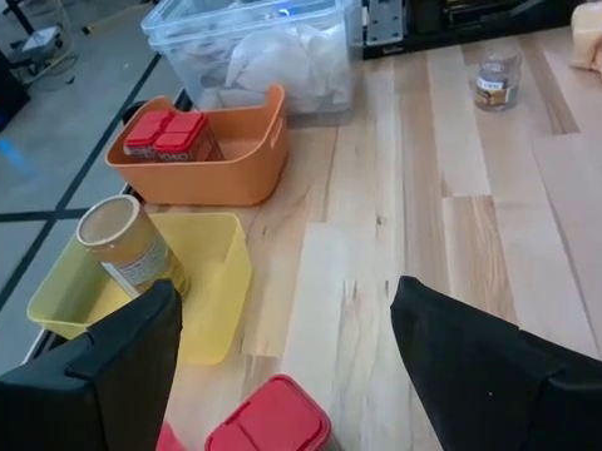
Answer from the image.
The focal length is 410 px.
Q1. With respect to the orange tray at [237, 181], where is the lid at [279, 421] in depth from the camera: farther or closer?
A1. closer

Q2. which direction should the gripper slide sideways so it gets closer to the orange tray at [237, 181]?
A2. left

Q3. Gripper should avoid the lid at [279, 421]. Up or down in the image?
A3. up

